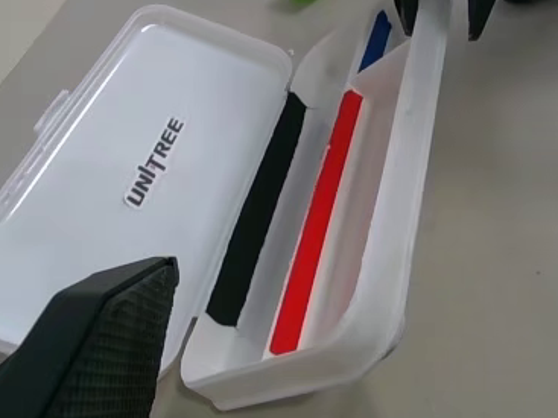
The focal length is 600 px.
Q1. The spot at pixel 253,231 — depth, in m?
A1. That's 0.230 metres.

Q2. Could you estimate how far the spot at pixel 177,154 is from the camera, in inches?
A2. Close to 10.0 inches.

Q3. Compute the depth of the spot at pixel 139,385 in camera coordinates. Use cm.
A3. About 8.5 centimetres.

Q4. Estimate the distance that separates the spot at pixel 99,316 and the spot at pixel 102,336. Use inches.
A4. I get 0.1 inches.

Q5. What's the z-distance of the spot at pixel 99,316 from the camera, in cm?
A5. The camera is 7.4 centimetres from the spot at pixel 99,316.

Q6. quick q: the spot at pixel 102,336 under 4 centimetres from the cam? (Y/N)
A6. N

